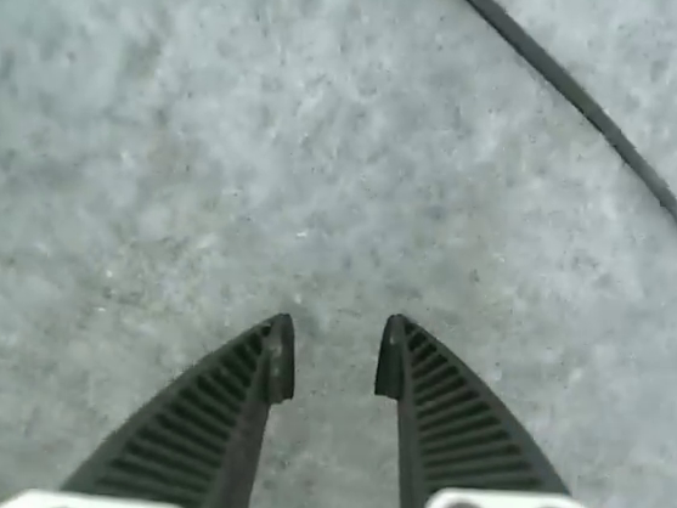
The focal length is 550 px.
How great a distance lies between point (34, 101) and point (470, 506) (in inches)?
4.27

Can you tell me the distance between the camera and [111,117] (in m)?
0.12

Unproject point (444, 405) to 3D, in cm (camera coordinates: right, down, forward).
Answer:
(1.9, 2.7, 10.0)

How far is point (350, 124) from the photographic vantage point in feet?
0.45

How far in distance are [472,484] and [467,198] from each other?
8.5 centimetres

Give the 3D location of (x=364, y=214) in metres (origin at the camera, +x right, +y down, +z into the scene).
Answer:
(0.006, -0.010, 0.139)

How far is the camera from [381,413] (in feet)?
0.47

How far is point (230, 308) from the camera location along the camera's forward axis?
0.13 meters

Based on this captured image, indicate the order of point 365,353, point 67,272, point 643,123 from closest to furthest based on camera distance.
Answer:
point 67,272 < point 365,353 < point 643,123

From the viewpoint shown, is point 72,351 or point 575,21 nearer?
point 72,351

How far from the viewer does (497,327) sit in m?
0.16

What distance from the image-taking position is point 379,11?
0.14 metres

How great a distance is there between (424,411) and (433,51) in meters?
0.09

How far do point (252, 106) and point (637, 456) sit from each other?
16.4 cm

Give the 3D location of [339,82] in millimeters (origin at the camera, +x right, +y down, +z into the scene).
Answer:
(0, -42, 134)

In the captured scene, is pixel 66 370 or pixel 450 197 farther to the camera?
pixel 450 197

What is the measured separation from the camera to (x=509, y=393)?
16.0 cm

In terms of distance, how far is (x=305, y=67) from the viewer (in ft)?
0.43

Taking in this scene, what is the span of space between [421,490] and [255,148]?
0.268ft

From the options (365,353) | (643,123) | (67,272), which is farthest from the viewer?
(643,123)

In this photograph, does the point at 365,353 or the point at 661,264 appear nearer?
the point at 365,353

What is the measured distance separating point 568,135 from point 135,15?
120 mm

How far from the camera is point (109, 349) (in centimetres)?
12.0
